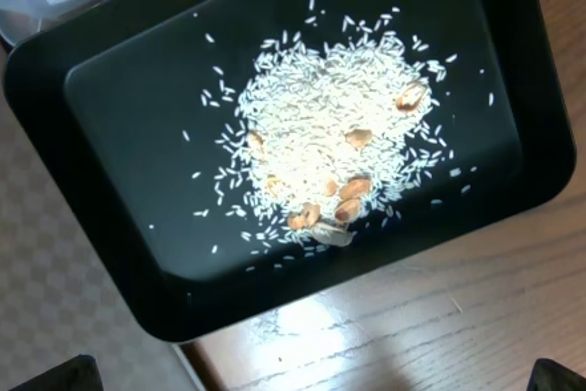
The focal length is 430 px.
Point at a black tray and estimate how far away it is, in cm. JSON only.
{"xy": [106, 77], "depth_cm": 25.8}
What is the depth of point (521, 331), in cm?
30.8
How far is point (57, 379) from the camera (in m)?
0.09
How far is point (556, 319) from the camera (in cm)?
30.5
